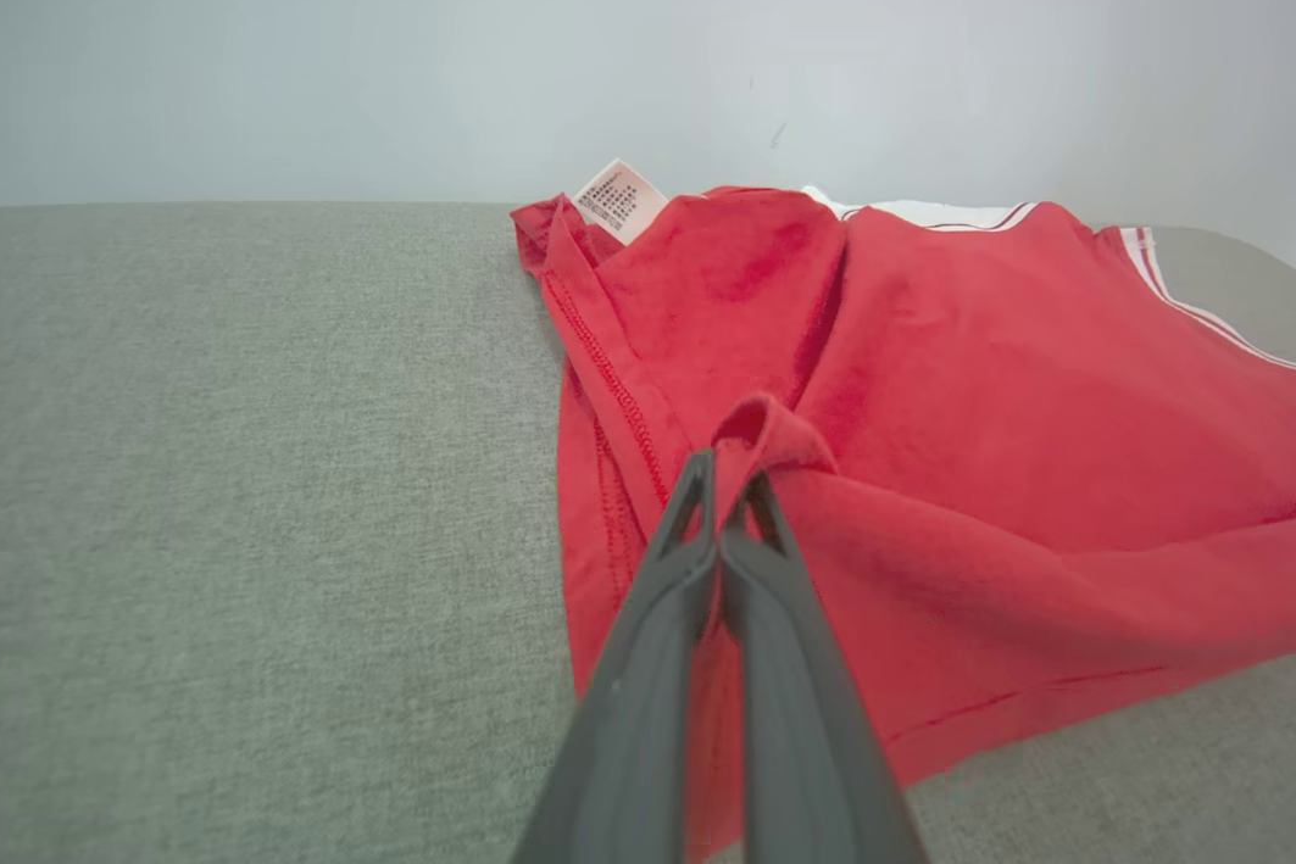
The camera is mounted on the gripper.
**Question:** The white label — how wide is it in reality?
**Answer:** 2.7 centimeters

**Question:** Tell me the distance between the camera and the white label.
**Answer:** 23.8 centimeters

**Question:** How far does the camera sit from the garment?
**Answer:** 22.1 centimeters

